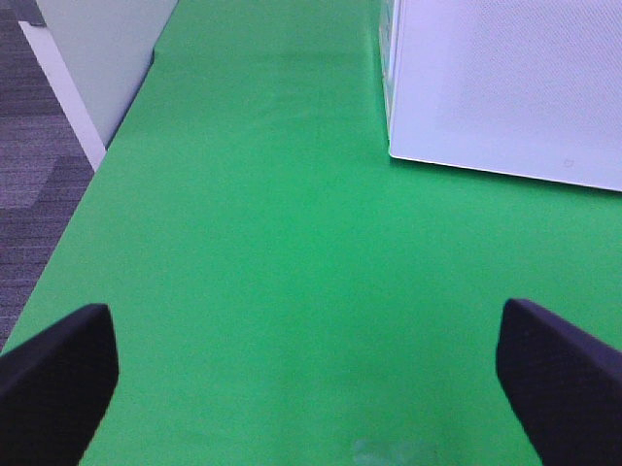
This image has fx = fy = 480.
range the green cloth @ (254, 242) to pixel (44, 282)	19.9 centimetres
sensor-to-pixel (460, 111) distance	47.5 centimetres
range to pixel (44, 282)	45.6 centimetres
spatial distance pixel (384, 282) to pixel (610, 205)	24.3 centimetres
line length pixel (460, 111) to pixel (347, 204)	14.4 centimetres
